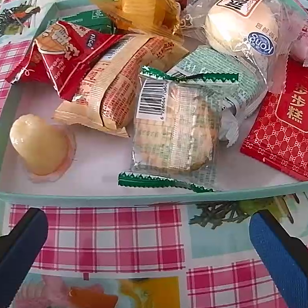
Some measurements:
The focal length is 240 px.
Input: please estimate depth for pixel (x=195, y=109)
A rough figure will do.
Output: roughly 5 in
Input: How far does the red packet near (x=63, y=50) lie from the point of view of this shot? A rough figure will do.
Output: roughly 6 in
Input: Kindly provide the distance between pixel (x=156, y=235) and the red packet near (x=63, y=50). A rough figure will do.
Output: roughly 6 in
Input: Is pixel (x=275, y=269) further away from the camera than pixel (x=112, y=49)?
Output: no
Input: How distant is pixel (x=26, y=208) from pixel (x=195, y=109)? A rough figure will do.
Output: roughly 5 in
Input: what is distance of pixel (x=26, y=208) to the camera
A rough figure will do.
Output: roughly 6 in
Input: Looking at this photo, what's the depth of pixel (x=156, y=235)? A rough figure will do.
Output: roughly 6 in
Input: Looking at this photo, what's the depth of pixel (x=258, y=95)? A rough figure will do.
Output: roughly 6 in
